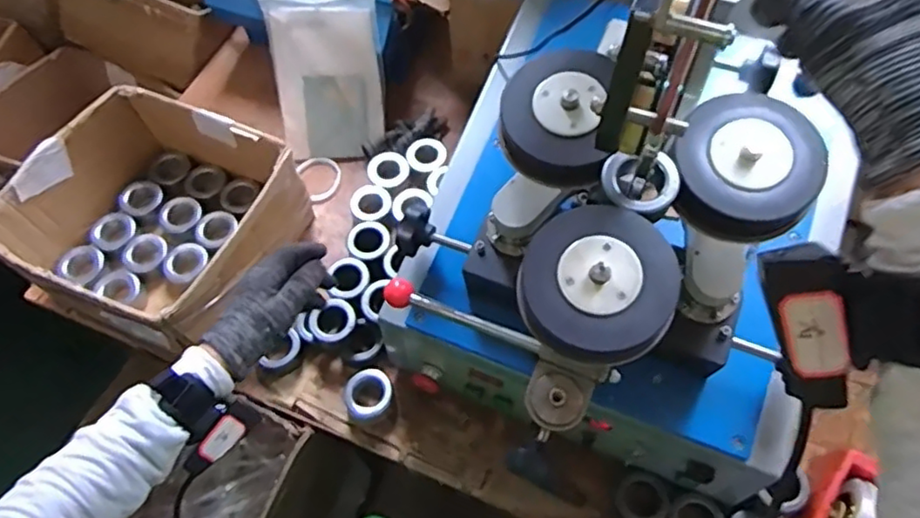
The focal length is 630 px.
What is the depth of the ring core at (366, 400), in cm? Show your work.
Opposite edges: (368, 368), (368, 424)
Actual size ~ 8.0 cm
Size in the image = 424 - 368 = 56 px
Distance = focal length * actual size / size in the image = 630 * 8.0 / 56 = 90.0 cm
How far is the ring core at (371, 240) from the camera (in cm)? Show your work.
Opposite edges: (346, 241), (390, 241)
Actual size ~ 7.0 cm
Size in the image = 390 - 346 = 44 px
Distance = focal length * actual size / size in the image = 630 * 7.0 / 44 = 100.2 cm
